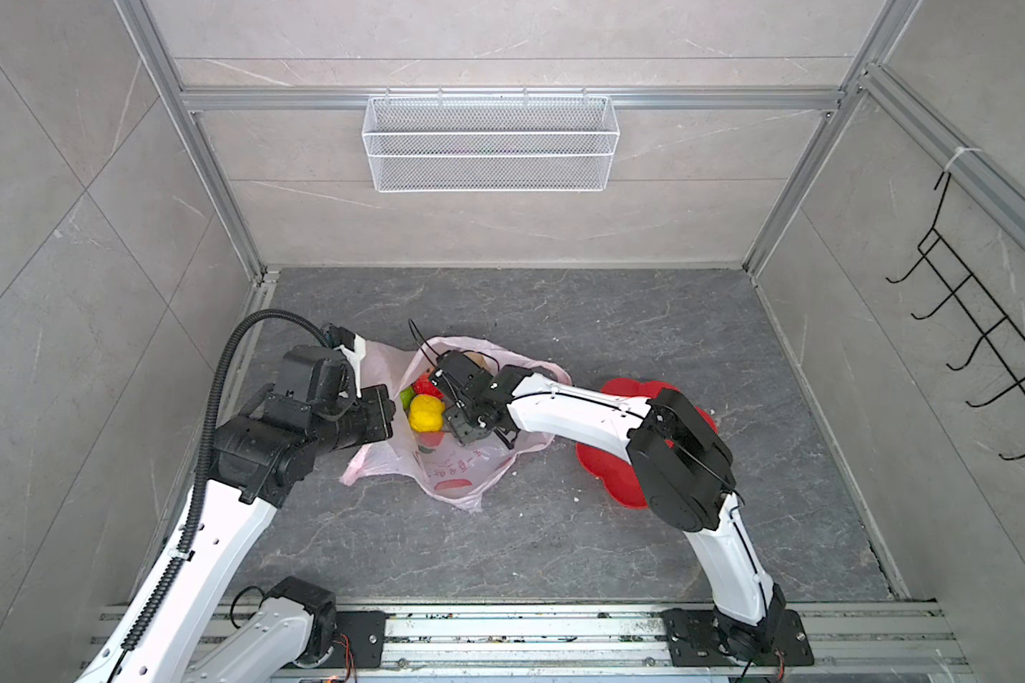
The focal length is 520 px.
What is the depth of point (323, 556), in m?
0.828
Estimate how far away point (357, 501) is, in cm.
88.5
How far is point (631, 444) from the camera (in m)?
0.529
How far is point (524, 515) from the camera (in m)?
0.869
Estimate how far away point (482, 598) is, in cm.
79.8
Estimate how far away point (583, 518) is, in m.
0.868
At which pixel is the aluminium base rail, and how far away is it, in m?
(354, 646), 0.742 m
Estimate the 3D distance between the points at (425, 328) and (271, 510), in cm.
67.0
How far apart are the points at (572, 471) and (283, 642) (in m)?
0.512
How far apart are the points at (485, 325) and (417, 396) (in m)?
0.247
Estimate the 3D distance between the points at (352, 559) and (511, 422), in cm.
37.9
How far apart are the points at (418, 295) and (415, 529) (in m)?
0.516
